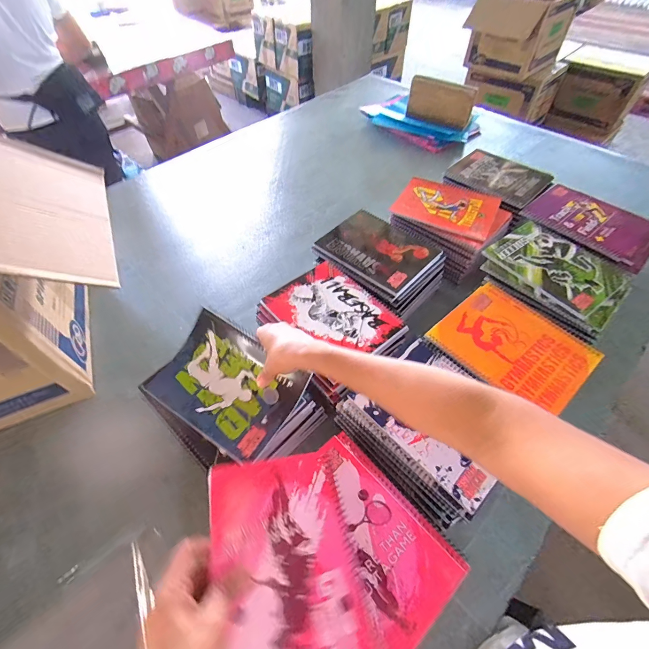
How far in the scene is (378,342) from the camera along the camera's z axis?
52.1 centimetres

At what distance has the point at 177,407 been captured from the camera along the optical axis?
0.47m

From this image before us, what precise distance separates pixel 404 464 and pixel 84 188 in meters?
0.67

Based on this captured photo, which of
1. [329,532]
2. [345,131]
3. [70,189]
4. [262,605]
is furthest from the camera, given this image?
[345,131]

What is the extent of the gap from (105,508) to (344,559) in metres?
0.36

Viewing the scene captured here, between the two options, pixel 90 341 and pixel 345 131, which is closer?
pixel 90 341

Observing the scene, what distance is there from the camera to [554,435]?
0.869 feet

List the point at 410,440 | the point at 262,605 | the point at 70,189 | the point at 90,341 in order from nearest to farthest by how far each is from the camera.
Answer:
the point at 262,605 → the point at 410,440 → the point at 70,189 → the point at 90,341

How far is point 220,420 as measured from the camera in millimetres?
453

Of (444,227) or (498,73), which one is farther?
(498,73)

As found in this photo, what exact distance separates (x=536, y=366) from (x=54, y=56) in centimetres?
183.8

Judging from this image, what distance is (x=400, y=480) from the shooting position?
0.45 m

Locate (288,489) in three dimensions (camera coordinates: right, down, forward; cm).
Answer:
(-4.0, 18.2, 37.5)

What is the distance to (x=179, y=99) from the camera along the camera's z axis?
2060mm

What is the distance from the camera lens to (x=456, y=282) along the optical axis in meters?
0.69

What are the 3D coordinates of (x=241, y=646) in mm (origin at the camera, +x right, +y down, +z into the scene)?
(-71, 276, 292)

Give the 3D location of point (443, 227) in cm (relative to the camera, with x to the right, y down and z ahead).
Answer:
(23.7, -19.3, 68.1)

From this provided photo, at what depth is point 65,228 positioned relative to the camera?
507 millimetres

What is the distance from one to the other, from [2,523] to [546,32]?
112.30 inches

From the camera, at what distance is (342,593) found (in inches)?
13.43

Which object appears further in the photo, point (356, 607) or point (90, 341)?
point (90, 341)

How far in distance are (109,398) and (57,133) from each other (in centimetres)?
142.7

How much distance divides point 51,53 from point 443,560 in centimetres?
189.6
